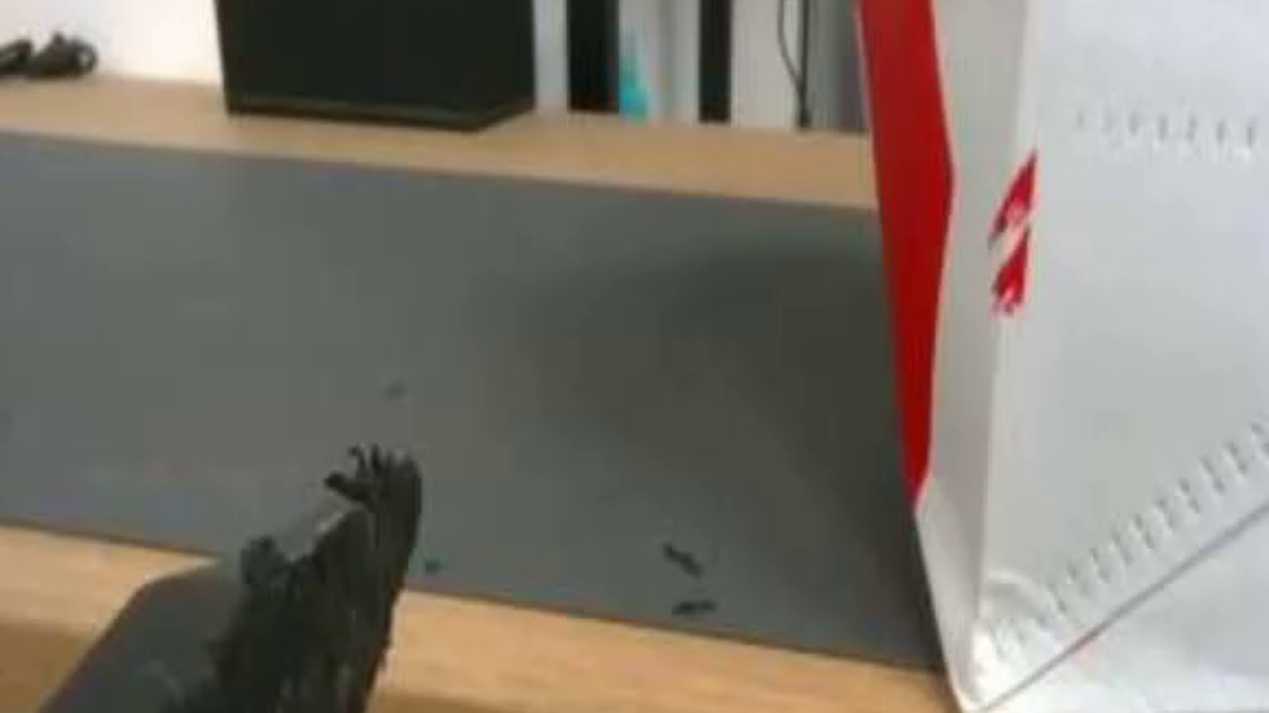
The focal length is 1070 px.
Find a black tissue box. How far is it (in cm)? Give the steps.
Pixel: (400, 31)
Endpoints: (218, 28), (532, 38)
Apparent span = √((532 − 218)² + (38 − 28)²) = 314 px
Physical span ≈ 23.0 cm
Distance = focal length × physical span / apparent span = 1070 × 23.0 / 314 = 78.4 cm
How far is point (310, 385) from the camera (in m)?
0.401
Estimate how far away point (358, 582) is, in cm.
11.3
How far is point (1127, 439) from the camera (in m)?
0.227
